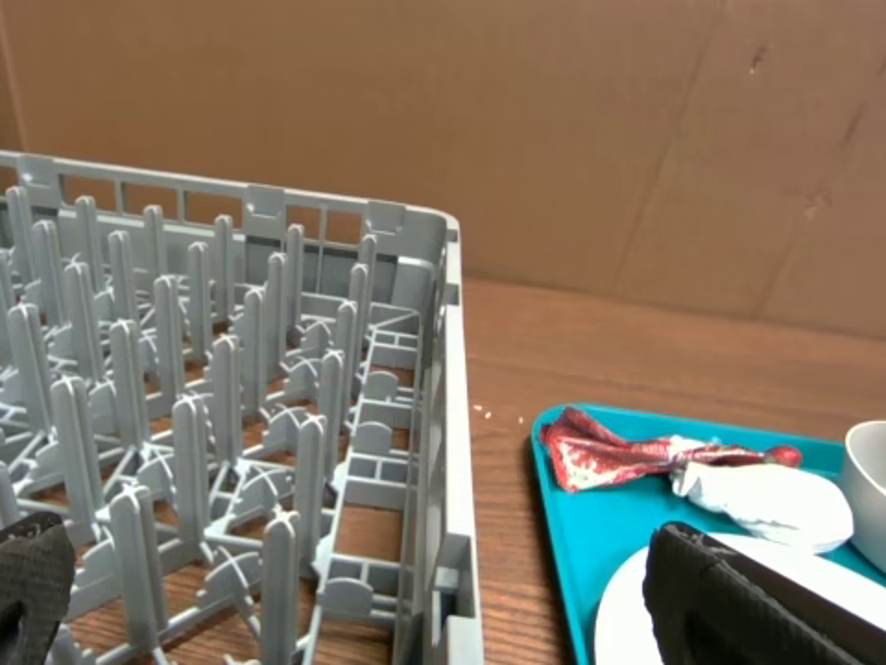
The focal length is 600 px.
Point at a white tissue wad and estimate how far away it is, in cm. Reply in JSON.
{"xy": [785, 501], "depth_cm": 31.7}
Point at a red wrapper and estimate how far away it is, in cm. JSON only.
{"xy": [600, 460], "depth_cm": 35.6}
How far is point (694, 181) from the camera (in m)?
0.538
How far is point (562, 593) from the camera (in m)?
0.276
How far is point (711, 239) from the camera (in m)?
0.562
